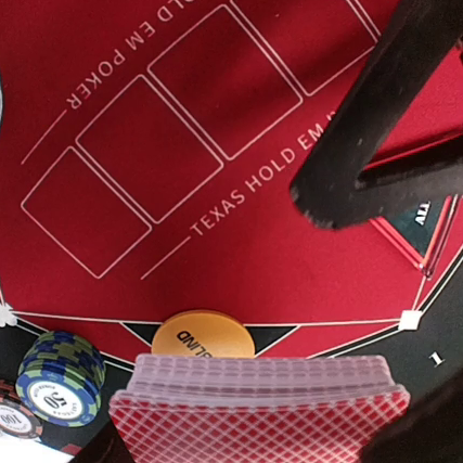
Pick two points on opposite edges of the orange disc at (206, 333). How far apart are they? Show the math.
True size ≈ 4.2 cm
Edges: (156, 333), (248, 333)
Apparent size = 248 - 156 = 92 px
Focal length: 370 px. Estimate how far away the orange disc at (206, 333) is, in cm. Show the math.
Distance from the camera = focal length · true size / apparent size = 370 · 4.2 / 92 = 16.9 cm
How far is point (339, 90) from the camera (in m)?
0.126
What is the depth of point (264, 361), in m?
0.083
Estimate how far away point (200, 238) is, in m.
0.143
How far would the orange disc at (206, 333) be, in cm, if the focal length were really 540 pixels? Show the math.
Distance from the camera = focal length · true size / apparent size = 540 · 4.2 / 92 = 24.7 cm
